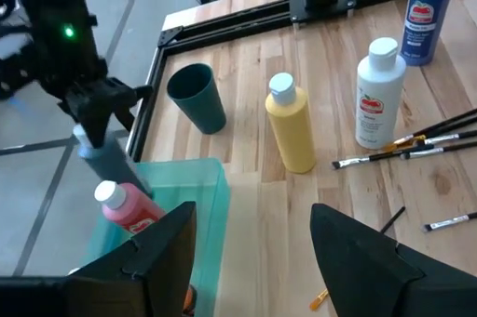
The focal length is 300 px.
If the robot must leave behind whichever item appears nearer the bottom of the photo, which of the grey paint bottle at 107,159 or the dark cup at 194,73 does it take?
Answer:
the dark cup
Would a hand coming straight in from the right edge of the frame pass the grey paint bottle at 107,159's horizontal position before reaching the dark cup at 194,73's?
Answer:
no
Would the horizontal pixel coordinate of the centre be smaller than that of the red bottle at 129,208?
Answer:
no
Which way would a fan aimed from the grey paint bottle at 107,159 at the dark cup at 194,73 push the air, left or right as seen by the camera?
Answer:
right
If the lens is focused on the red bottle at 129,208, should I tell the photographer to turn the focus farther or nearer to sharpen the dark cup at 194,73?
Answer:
farther
